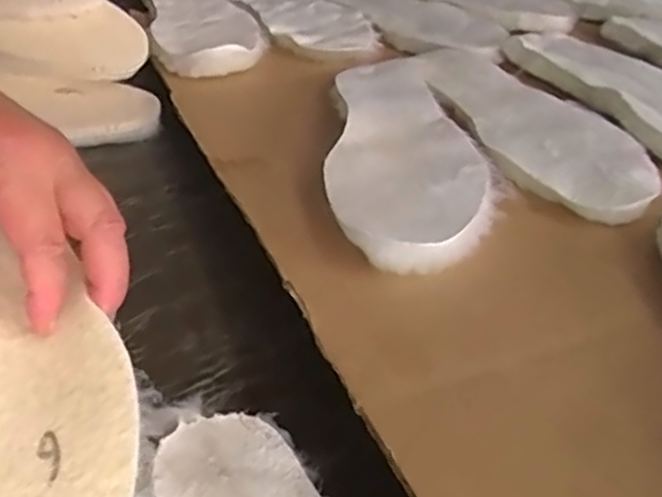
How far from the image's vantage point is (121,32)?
577mm

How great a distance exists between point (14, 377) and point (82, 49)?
341 millimetres

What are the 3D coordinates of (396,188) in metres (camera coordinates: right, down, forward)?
(0.037, -0.033, 0.393)

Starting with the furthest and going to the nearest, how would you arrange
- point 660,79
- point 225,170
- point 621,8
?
point 621,8
point 660,79
point 225,170

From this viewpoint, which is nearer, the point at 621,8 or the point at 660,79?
the point at 660,79

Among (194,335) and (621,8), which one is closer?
(194,335)

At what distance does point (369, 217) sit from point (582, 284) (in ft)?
0.383

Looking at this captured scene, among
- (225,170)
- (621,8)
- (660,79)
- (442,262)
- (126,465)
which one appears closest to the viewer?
(126,465)

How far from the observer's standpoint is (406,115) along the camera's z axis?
496 millimetres

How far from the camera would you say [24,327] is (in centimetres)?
31.5

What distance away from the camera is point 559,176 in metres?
0.423

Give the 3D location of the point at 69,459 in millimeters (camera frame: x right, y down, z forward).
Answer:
(-104, 84, 279)

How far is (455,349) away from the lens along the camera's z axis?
317mm

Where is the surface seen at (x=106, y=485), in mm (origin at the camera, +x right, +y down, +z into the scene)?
(-89, 94, 275)

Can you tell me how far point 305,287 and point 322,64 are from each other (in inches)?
12.37

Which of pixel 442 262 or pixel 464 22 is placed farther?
pixel 464 22

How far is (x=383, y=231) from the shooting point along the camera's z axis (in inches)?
13.91

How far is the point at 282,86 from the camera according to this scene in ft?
1.989

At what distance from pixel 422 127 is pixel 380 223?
14.6cm

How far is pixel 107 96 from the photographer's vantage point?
57.0cm

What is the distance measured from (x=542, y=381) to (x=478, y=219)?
0.107 m

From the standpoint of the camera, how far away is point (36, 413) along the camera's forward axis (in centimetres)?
29.1

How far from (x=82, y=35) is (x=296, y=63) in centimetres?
17.9
